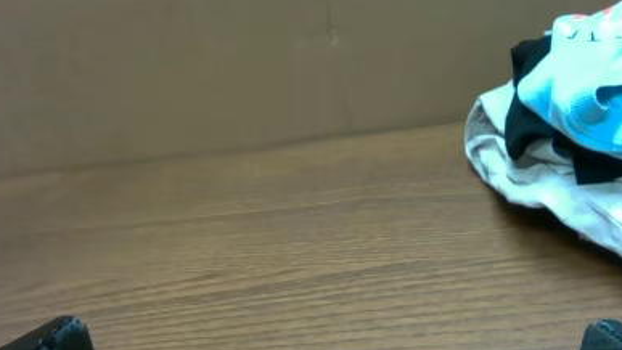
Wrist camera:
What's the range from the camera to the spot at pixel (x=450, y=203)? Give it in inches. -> Somewhere near 18.4 inches.
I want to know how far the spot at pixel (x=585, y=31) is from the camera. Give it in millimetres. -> 379 millimetres from the camera.
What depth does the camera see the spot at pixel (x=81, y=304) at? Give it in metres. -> 0.461 metres from the camera.
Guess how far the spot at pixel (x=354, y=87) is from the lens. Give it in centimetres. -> 61.2 centimetres.
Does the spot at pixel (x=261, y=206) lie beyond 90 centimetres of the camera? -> no
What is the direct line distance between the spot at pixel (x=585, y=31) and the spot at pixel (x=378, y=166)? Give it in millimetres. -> It's about 248 millimetres.
